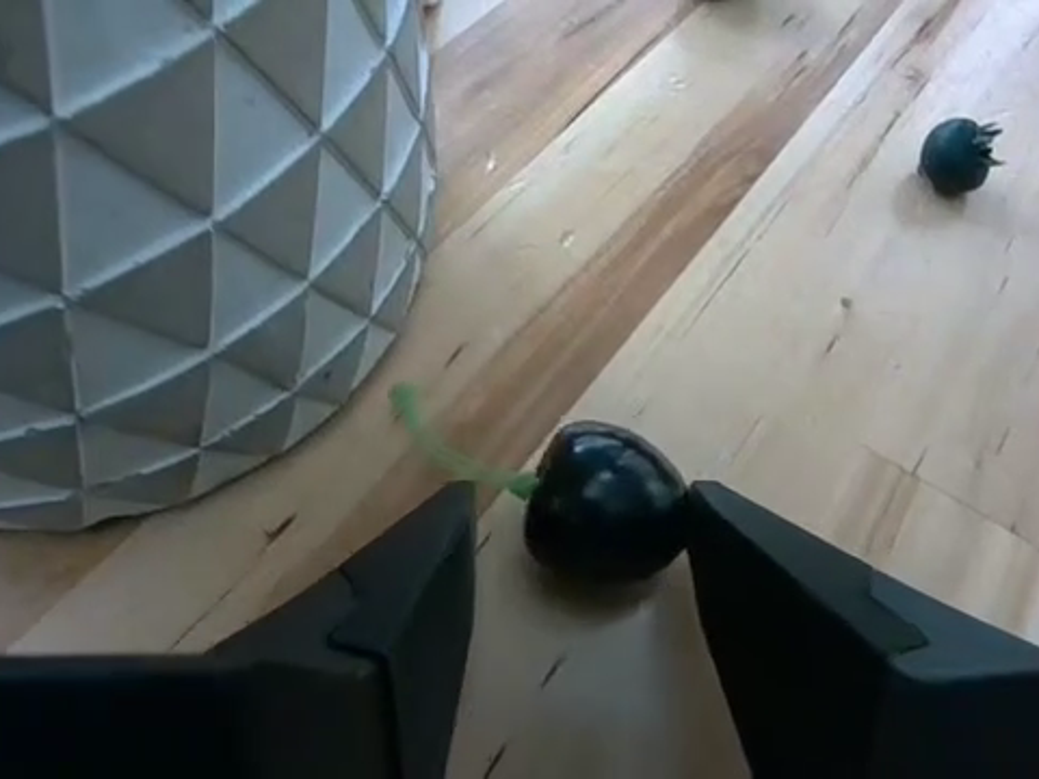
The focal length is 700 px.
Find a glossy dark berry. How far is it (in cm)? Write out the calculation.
Position in the image: (955, 161)
Edge pixels: (961, 120), (961, 195)
Apparent span = 195 - 120 = 75 px
Actual span ~ 1.6 cm
Distance from the camera = focal length * actual span / apparent span = 700 * 1.6 / 75 = 14.9 cm
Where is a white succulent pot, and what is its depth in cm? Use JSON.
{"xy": [133, 176], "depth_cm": 6.8}
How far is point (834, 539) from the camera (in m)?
0.116
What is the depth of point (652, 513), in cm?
10.0
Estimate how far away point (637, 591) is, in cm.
11.2
